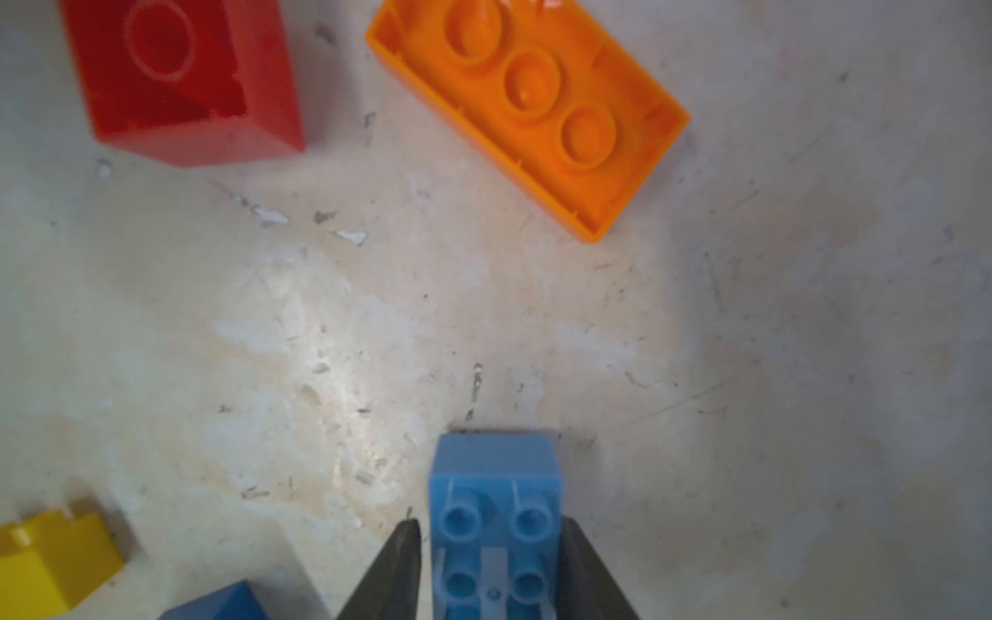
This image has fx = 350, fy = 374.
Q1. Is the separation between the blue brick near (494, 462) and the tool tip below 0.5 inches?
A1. no

